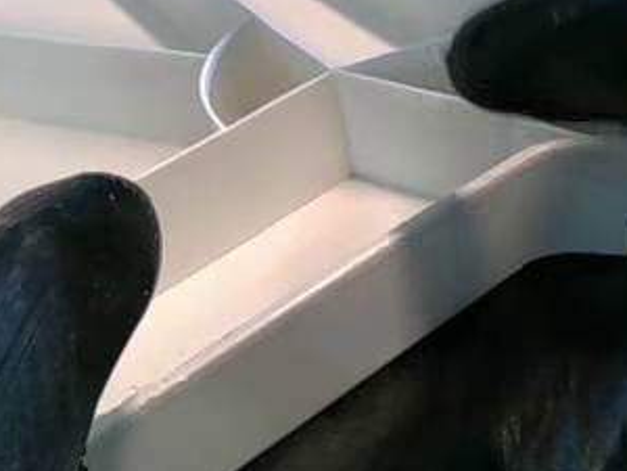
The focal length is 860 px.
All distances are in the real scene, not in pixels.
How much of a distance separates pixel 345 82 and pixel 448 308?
0.053m

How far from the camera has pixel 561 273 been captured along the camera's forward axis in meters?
0.173

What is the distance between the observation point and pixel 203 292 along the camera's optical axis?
17.8 centimetres

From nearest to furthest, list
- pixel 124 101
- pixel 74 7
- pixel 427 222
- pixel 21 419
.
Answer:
1. pixel 21 419
2. pixel 427 222
3. pixel 124 101
4. pixel 74 7

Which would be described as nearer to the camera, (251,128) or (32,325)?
(32,325)

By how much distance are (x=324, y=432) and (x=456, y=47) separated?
7.3 centimetres

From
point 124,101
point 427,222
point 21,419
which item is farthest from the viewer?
point 124,101

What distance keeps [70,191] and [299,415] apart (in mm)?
85

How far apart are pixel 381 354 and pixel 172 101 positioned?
86 millimetres

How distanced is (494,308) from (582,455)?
0.033 metres

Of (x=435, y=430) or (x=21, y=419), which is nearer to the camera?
(x=21, y=419)

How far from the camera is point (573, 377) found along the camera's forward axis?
0.157 meters

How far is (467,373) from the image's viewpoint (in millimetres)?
161

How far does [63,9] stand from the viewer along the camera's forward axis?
273 mm

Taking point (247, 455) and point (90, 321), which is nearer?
point (90, 321)

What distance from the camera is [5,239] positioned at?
0.074 meters

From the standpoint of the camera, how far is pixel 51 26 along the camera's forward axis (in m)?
0.267

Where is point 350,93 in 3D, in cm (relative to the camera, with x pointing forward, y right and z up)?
(18.3, 0.8, 3.1)

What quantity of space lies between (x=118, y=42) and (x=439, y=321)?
141mm

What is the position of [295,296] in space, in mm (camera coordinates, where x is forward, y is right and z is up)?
(143, -3, -10)

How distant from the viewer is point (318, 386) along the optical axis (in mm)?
157

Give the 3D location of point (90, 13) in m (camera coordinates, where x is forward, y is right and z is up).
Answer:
(0.268, -0.071, 0.071)

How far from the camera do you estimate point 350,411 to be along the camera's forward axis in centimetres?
16.1
